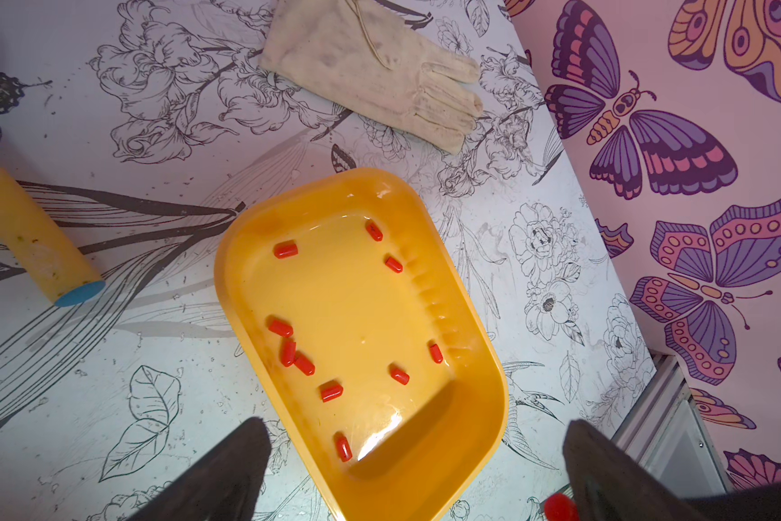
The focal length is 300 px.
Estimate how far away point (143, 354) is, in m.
0.212
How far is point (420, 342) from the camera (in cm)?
30.8
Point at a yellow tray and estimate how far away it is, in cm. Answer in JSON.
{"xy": [487, 397], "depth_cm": 28.9}
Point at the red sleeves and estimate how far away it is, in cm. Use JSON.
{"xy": [286, 251], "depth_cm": 25.9}
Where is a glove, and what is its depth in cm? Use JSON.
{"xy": [374, 70], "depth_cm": 33.6}
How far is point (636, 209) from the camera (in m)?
0.491
